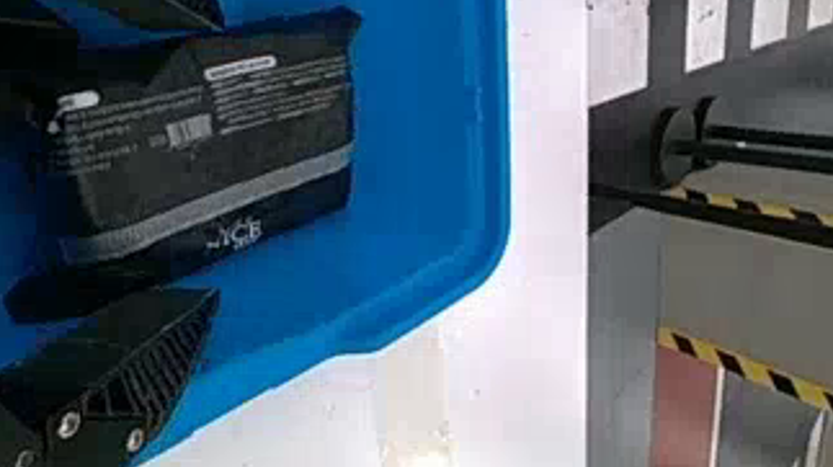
(1) How wide do my fingers need to spread to hold the black pouch at pixel (194, 125)?
Solution: around 7.0 centimetres
(2) Depth reading at the black pouch at pixel (194, 125)?
Solution: around 16.7 centimetres
(3) What is the longest measurement of the black pouch at pixel (194, 125)?
Solution: around 10.3 centimetres
